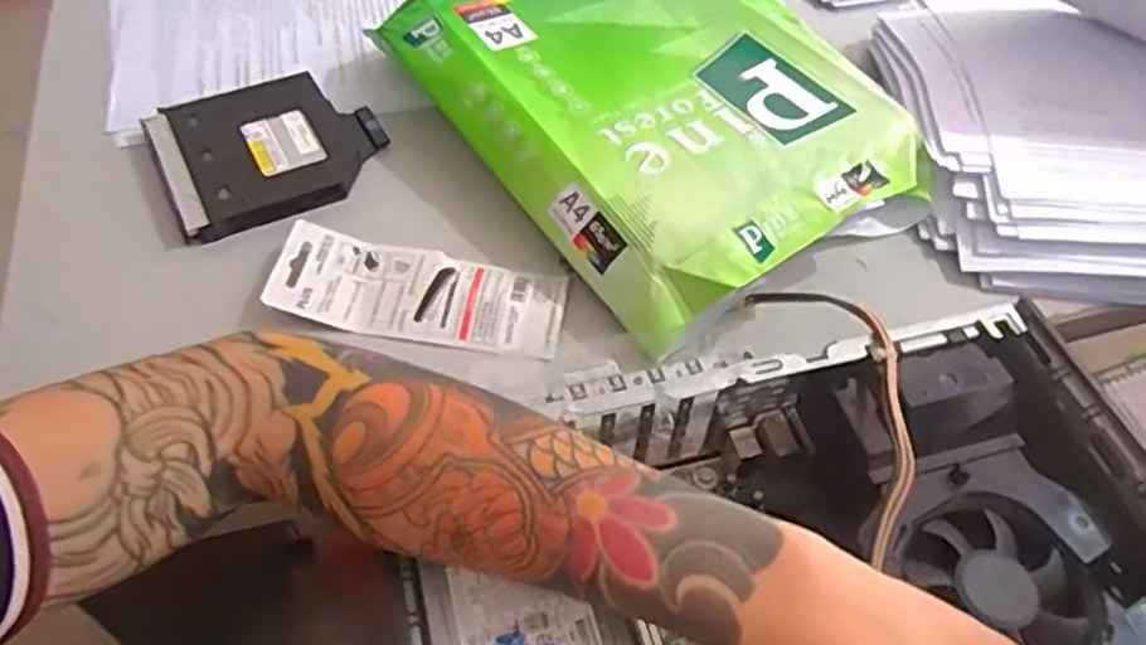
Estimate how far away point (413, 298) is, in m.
0.523
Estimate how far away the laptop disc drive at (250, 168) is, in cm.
61.1
